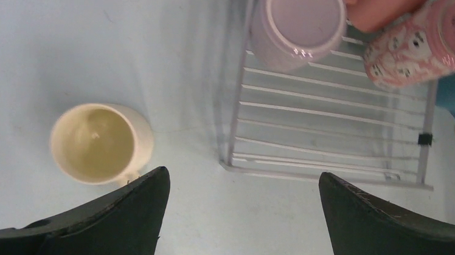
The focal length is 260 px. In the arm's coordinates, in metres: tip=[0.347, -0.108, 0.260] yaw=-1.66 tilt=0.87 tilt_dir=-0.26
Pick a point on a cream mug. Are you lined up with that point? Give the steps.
Cream mug: pixel (96, 142)
Going straight down, the gripper lands at: (213, 154)
Error right in the image ≈ -0.163 m
Error up in the image ≈ 0.020 m
Image right, in the arm's axes = (cos(yaw), sin(yaw)) = (cos(-1.66), sin(-1.66)) = (-0.089, -0.996)
Image up, in the arm's axes = (-sin(yaw), cos(yaw)) = (0.996, -0.089)
Move = error right × image right + error up × image up = -0.163 × (-0.089, -0.996) + 0.020 × (0.996, -0.089) = (0.034, 0.161) m
Goal = tip + move = (0.347, -0.108) + (0.034, 0.161) = (0.381, 0.053) m
Length of the move = √(0.034² + 0.161²) = 0.165 m
Lined up (within 0.02 m)? 0.165 ≥ 0.02, so no
